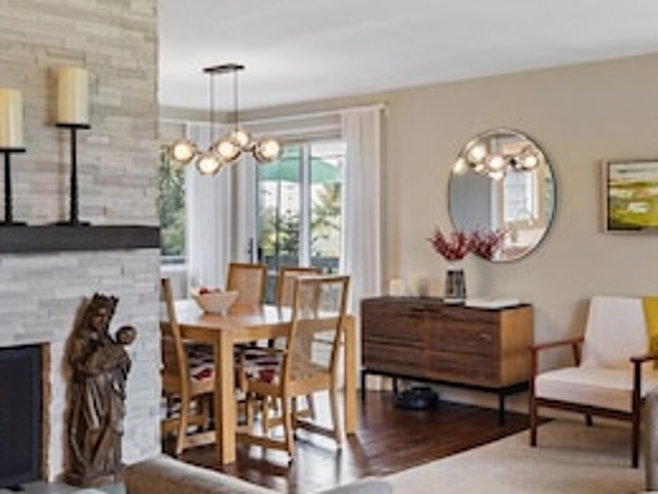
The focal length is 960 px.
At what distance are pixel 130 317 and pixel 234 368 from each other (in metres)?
1.76

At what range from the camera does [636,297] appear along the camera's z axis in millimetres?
6030

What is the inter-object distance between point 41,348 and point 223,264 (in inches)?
212

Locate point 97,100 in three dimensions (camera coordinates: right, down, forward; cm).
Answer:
(-90, -56, 394)

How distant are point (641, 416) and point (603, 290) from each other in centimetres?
168

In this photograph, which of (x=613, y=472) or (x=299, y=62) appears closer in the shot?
(x=613, y=472)

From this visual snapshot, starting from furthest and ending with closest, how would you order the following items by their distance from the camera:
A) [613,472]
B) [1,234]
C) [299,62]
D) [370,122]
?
[370,122], [299,62], [613,472], [1,234]

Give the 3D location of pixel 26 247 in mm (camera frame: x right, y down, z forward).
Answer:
(-1082, 10, 3591)

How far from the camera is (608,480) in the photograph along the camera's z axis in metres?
4.87

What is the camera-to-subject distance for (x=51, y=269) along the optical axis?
3.73 meters

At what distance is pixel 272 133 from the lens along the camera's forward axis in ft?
28.5

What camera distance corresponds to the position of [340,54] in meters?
6.15

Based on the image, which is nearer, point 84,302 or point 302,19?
point 84,302

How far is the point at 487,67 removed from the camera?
6612mm

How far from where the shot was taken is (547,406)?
5.89 m

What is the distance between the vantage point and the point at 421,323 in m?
6.89

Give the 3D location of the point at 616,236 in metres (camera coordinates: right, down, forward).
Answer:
(1.88, -0.07, 6.19)

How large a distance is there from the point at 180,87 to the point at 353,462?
361 cm

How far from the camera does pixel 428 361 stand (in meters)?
6.84

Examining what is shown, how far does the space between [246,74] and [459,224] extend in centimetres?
185

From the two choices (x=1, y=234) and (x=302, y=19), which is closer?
(x=1, y=234)

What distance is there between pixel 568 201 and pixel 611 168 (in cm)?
41

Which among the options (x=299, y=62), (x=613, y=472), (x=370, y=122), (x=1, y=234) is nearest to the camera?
(x=1, y=234)
